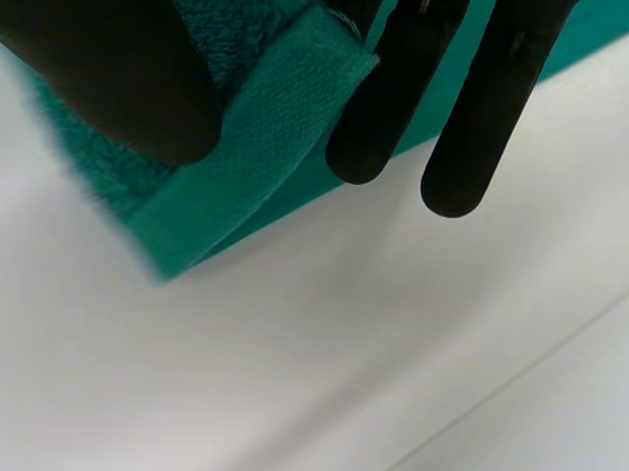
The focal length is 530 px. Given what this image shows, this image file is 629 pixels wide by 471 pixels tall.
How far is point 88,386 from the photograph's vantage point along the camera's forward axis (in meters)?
0.179

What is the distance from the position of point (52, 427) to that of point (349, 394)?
104 mm

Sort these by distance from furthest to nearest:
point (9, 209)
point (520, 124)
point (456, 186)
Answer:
1. point (520, 124)
2. point (9, 209)
3. point (456, 186)

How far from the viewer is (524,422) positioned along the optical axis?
0.717ft

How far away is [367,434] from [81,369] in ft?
0.346

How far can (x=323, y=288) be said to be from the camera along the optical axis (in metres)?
0.200

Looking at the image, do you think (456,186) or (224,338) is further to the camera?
(224,338)

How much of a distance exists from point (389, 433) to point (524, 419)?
0.057 metres

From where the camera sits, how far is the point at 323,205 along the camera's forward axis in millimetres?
203

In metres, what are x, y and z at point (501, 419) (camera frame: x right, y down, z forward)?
(0.074, 0.073, 0.216)

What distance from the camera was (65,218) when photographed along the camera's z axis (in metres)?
0.180

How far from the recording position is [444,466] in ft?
0.684

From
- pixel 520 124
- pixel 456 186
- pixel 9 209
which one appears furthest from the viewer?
pixel 520 124

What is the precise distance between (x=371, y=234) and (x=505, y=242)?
6.0 centimetres

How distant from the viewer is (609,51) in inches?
9.64

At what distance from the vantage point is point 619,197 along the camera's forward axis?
0.240 m

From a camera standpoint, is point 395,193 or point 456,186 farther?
point 395,193

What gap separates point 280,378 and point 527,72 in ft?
0.432

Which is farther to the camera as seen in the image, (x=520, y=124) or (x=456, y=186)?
(x=520, y=124)

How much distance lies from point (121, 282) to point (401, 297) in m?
0.105

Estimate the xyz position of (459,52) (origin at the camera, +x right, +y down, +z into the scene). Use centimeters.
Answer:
(6.1, -7.8, 22.0)

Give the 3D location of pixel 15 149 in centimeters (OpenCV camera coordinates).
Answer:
(-10.6, -3.0, 17.8)

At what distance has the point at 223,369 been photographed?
18.9 centimetres
